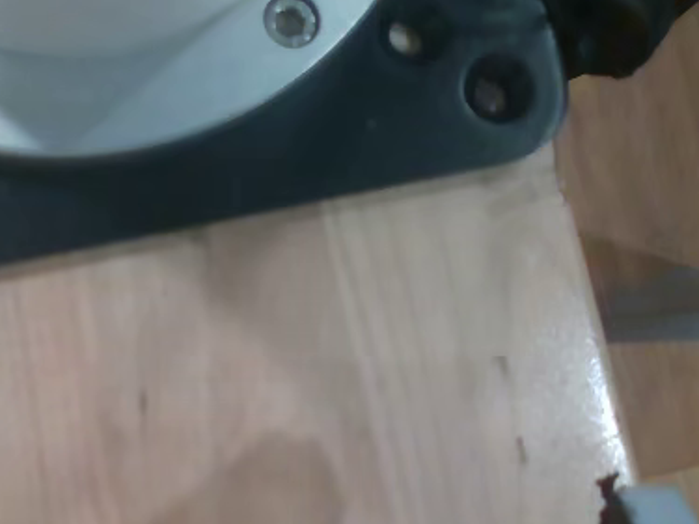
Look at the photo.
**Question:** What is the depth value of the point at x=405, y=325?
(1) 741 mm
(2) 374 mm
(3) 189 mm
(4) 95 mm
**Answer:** 3

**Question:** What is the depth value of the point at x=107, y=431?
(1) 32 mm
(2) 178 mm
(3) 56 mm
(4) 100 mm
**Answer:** 2

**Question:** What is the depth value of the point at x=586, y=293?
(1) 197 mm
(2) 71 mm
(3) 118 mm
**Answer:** 1

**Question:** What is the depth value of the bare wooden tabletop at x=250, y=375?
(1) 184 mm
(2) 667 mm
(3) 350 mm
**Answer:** 1

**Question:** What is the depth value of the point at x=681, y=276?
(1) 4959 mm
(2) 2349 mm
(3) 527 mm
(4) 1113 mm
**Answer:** 4

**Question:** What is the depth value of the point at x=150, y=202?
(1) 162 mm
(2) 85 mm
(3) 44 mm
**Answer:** 1

